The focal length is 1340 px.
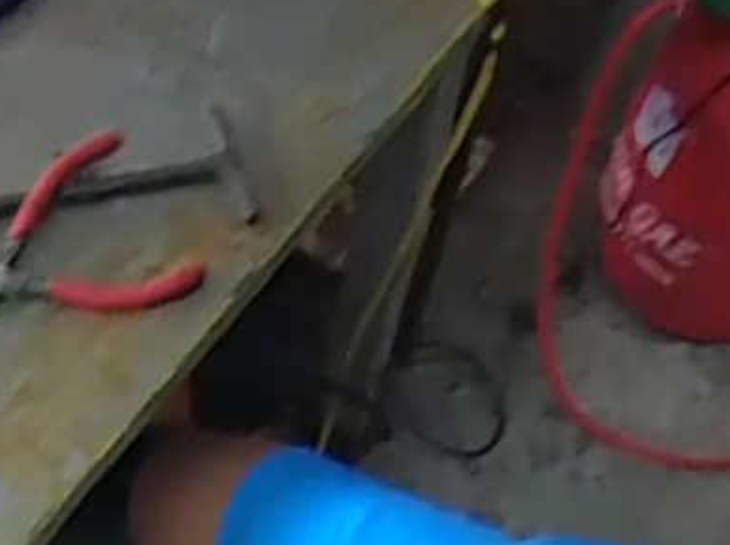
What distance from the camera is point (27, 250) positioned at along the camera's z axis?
0.680 meters

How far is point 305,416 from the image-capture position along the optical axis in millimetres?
1341

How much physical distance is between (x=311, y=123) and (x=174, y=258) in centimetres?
12.1

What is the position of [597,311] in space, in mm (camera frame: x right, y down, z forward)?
(290, 48, 1689)

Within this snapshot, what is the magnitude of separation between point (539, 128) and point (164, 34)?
2.944ft

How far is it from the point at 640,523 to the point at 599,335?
244 mm

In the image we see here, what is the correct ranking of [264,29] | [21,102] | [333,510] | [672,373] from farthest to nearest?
[672,373]
[264,29]
[21,102]
[333,510]

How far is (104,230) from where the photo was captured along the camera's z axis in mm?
698

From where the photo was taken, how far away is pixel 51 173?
69.2cm

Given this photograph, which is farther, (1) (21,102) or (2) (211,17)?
(2) (211,17)

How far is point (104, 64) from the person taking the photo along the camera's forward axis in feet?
2.436

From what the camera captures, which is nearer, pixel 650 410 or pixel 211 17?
pixel 211 17

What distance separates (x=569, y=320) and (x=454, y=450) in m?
0.278

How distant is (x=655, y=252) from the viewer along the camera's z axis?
154.0 cm

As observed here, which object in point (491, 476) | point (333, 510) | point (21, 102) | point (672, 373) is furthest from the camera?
point (672, 373)

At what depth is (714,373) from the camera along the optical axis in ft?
5.459

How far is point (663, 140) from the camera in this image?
1.419 meters

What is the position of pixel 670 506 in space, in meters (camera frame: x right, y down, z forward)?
(0.346, 0.266, 1.536)

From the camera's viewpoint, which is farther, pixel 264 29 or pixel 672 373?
pixel 672 373

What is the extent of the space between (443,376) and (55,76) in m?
0.862

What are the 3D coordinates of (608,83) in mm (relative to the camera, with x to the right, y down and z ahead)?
(269, -209, 1498)

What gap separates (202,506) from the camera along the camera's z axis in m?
0.759

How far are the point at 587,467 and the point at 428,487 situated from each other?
0.669 ft
